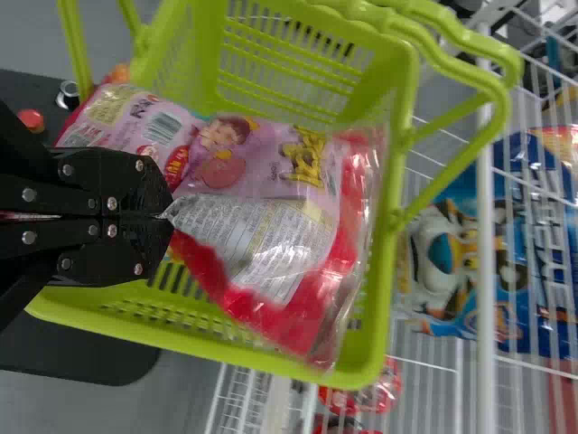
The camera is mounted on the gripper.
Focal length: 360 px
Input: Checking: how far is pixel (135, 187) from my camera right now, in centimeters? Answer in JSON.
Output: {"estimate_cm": 14.0}
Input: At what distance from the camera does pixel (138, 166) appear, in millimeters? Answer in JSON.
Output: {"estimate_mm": 142}
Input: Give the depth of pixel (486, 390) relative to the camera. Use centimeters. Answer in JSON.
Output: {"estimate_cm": 24.5}
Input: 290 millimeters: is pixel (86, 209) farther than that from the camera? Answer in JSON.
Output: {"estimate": false}
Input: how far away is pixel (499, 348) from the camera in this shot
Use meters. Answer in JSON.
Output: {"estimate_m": 0.404}
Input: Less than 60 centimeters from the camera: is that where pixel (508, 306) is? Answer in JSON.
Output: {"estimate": true}
